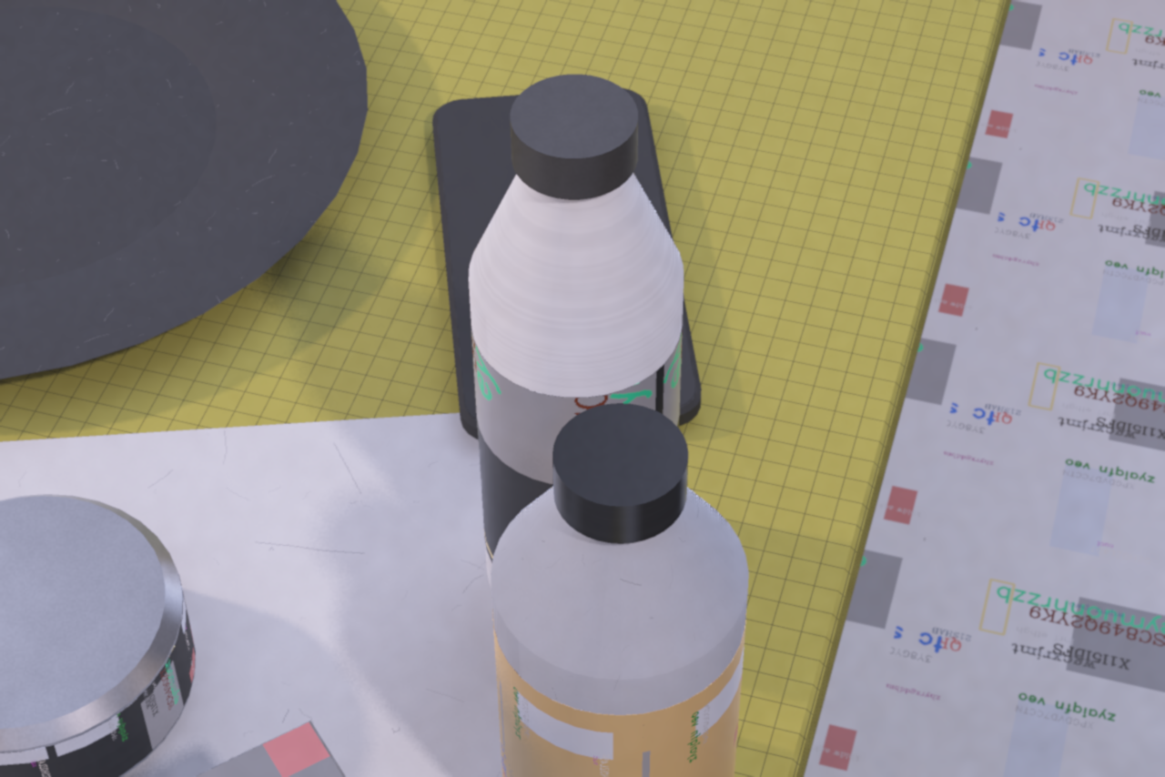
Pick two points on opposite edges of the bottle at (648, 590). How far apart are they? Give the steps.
True size: about 5.9 cm
Edges: (491, 590), (747, 590)
Size in pixels = 747 - 491 = 256 px
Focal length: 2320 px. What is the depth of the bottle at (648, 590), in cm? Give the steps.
Distance = focal length * true size / size in pixels = 2320 * 5.9 / 256 = 53.5 cm
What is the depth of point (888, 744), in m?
1.705
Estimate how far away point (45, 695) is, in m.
0.595
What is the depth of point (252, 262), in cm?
73.0
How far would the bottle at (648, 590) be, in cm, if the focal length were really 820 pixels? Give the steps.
Distance = focal length * true size / size in pixels = 820 * 5.9 / 256 = 18.9 cm
